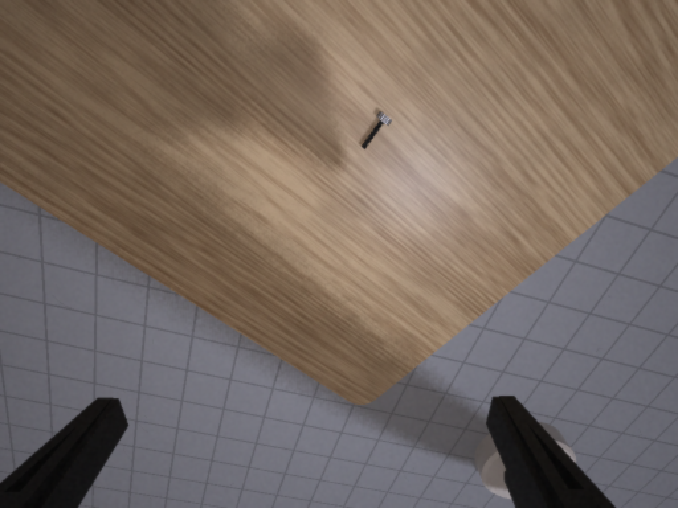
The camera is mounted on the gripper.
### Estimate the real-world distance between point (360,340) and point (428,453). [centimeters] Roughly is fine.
16 cm.

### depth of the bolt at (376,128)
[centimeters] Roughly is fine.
22 cm.

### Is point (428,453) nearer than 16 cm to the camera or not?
No.

